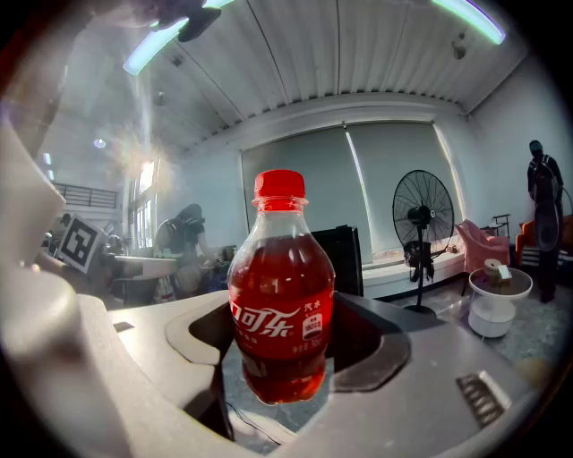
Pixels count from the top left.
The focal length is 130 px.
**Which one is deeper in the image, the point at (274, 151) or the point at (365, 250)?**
Depth comparison of the point at (365, 250) and the point at (274, 151): the farther is the point at (274, 151).

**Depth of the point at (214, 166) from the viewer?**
Along the camera's viewing axis, the point at (214, 166) is 1.98 meters out.

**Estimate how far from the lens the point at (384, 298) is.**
The distance from the camera to the point at (384, 298) comes out to 1.36 meters.

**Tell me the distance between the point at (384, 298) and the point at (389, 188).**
The direct distance between the point at (384, 298) and the point at (389, 188) works out to 1.45 meters.

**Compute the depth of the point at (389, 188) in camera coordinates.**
The point at (389, 188) appears at a camera distance of 1.54 meters.

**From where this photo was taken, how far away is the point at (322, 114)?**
The z-distance from the camera to the point at (322, 114) is 1.59 meters.

